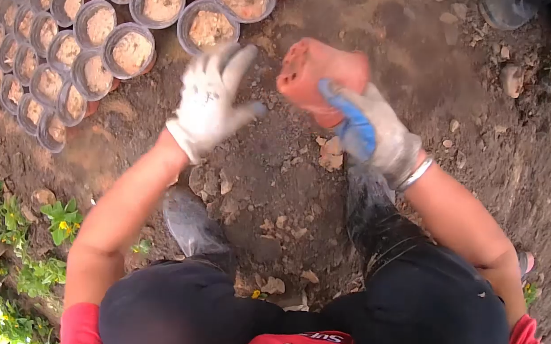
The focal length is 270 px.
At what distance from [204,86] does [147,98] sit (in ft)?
0.742

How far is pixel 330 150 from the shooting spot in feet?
1.677

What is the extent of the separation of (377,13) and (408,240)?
0.392 m

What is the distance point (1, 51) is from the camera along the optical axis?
355 mm

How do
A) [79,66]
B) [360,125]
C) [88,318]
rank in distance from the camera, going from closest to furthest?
[88,318], [360,125], [79,66]

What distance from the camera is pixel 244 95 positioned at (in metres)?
0.482

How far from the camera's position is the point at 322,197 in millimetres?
519

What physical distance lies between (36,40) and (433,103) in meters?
0.864

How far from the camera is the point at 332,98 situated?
277mm

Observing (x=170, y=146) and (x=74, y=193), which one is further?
(x=74, y=193)

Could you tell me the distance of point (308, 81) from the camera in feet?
0.899

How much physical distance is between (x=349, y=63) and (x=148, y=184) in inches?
10.84

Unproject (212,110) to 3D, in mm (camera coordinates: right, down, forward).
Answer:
(-76, -75, 320)

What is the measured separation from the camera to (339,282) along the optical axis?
60.5cm

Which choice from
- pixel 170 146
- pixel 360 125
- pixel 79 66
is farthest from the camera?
pixel 79 66

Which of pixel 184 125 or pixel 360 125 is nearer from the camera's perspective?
pixel 360 125

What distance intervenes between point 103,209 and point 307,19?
0.447 meters

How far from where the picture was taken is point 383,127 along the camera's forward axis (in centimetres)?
26.0

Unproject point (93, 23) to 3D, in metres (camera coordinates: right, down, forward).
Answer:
(-0.340, -0.286, 0.379)

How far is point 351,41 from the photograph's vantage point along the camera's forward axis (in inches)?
17.69

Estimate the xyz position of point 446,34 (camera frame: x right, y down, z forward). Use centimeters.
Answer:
(36.4, -26.2, 42.6)

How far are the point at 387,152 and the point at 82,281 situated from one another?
0.352 m
